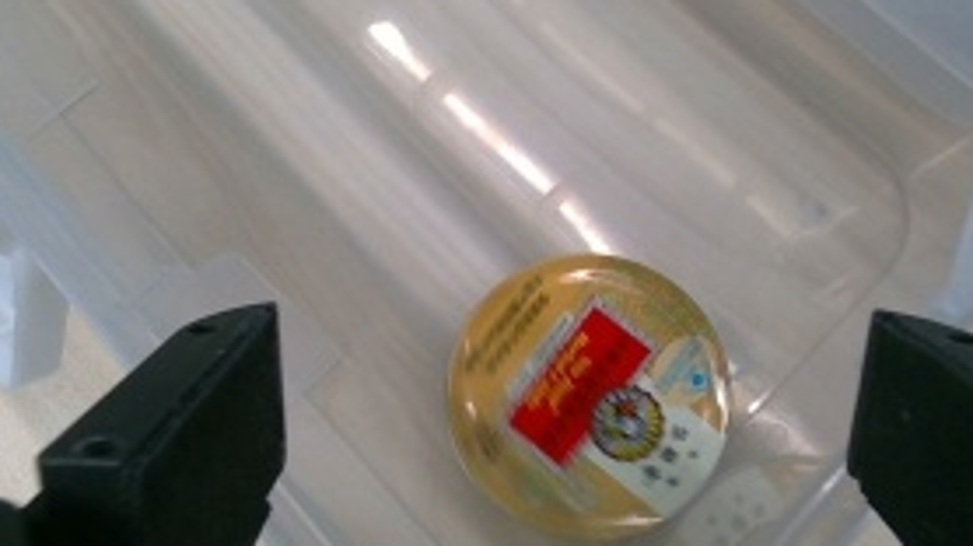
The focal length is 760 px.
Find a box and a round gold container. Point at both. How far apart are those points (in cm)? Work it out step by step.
Box: pixel (320, 89), depth ≈ 24.2 cm
Round gold container: pixel (589, 358), depth ≈ 18.5 cm
Difference in the image plane ≈ 11.2 cm
Depth difference = 24.2 − 18.5 = 5.7 cm
Distance = √(difference in the image plane² + depth difference²) = √(11.2² + 5.7²) = 12.6 cm
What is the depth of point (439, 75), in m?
0.24
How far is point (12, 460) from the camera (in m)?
0.21
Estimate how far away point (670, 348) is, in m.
0.18
